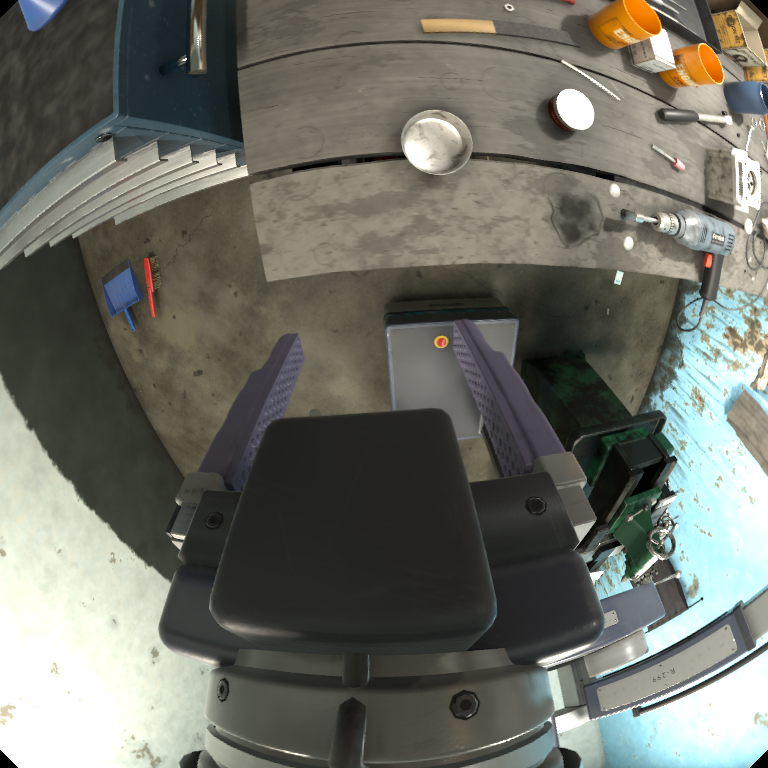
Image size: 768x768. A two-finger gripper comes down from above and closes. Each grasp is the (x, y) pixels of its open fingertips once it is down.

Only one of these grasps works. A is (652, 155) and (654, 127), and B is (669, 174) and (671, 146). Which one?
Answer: B

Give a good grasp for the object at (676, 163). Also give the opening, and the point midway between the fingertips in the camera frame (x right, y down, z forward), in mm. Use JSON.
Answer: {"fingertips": [[667, 175], [670, 143]], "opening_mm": 63, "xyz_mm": [485, -382, 287]}

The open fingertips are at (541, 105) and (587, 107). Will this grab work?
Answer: Yes

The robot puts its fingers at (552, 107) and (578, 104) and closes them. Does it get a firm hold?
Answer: No

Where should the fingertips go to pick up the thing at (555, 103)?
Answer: [[553, 86], [579, 137]]

